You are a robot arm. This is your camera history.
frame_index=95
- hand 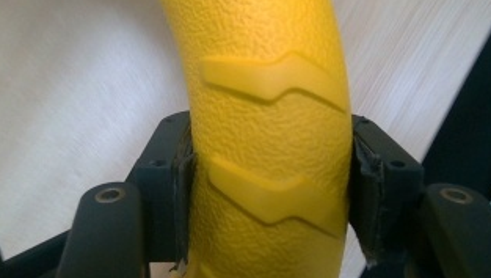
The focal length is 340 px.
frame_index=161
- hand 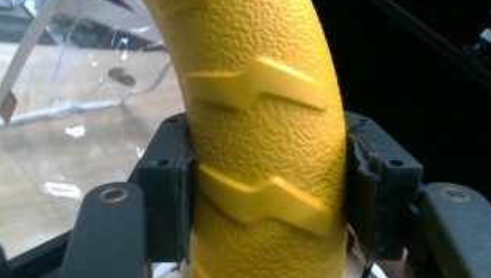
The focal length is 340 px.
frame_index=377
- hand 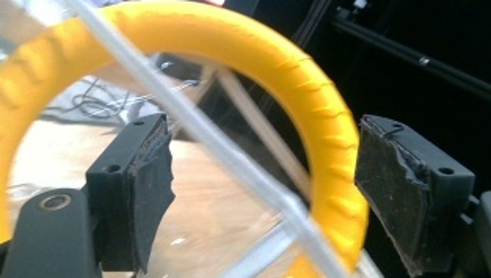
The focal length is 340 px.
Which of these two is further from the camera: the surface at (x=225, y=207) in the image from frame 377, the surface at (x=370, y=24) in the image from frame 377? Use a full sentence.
Between the surface at (x=370, y=24) in the image from frame 377 and the surface at (x=225, y=207) in the image from frame 377, the one that lies farther from the camera is the surface at (x=370, y=24) in the image from frame 377.
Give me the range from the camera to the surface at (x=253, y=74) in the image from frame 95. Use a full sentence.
Looking through the camera, the surface at (x=253, y=74) in the image from frame 95 is about 2.9 inches away.
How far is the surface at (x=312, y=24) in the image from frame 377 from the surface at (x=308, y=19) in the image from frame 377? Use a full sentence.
Measured point to point, the surface at (x=312, y=24) in the image from frame 377 and the surface at (x=308, y=19) in the image from frame 377 are 1.6 inches apart.
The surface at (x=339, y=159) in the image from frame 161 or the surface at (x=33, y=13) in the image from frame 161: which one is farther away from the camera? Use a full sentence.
In terms of distance to the camera, between the surface at (x=339, y=159) in the image from frame 161 and the surface at (x=33, y=13) in the image from frame 161 the larger belongs to the surface at (x=33, y=13) in the image from frame 161.
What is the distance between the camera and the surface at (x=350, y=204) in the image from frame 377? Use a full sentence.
Looking through the camera, the surface at (x=350, y=204) in the image from frame 377 is about 9.4 inches away.
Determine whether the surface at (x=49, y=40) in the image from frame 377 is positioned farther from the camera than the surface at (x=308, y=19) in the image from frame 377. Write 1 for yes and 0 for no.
0
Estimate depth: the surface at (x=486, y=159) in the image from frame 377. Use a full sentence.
The camera sees the surface at (x=486, y=159) in the image from frame 377 at a depth of 41.0 inches.
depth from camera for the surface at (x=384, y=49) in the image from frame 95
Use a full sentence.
Measured from the camera, the surface at (x=384, y=49) in the image from frame 95 is 6.5 inches away.
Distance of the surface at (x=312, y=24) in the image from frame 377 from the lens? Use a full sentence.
The z-distance from the camera to the surface at (x=312, y=24) in the image from frame 377 is 57.8 inches.
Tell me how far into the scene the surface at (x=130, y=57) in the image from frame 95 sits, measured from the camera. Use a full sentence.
Looking through the camera, the surface at (x=130, y=57) in the image from frame 95 is about 5.8 inches away.
